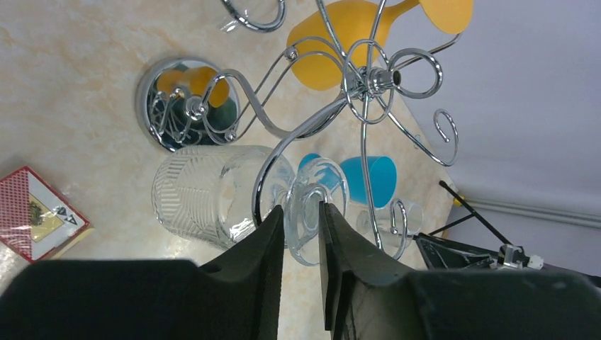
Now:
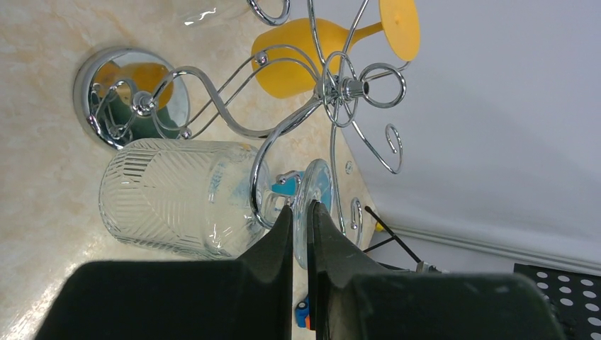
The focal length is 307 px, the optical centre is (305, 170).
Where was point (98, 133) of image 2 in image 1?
[160, 142]
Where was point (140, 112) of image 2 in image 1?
[193, 117]
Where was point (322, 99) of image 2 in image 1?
[346, 96]
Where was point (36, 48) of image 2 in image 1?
[102, 75]
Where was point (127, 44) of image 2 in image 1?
[176, 54]
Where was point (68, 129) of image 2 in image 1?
[137, 142]
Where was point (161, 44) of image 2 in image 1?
[207, 48]
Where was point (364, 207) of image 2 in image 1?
[438, 183]
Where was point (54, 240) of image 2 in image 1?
[139, 239]
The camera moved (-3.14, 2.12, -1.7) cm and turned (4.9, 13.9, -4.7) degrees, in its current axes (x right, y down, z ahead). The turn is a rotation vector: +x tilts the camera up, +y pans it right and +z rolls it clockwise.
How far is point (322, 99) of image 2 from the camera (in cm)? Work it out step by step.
Same point in image 1: (346, 96)
Lens distortion: small
With the camera's turn undone = (346, 96) rotated by (-4.9, -13.9, 4.7) degrees = (276, 124)
Disparity in x = 276 - 322 = -46 px
Pixels from centre = 276 - 305 = -29 px
Depth = (focal length * move right - pixels from centre * move ahead) / disparity = (307 * (-3.14) - (-29) * (-1.7)) / (-46) = (-963.98 - 49.3) / (-46) = -1013.28 / (-46) = 22.0 cm
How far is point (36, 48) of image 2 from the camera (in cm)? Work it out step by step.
Same point in image 1: (102, 75)
Lens distortion: small
With the camera's turn undone = (102, 75) rotated by (-4.9, -13.9, 4.7) degrees = (-10, 63)
Disparity in x = -10 - 36 = -46 px
Pixels from centre = -10 - 305 = -315 px
Depth = (focal length * move right - pixels from centre * move ahead) / disparity = (307 * (-3.14) - (-315) * (-1.7)) / (-46) = (-963.98 - 535.5) / (-46) = -1499.48 / (-46) = 32.6 cm
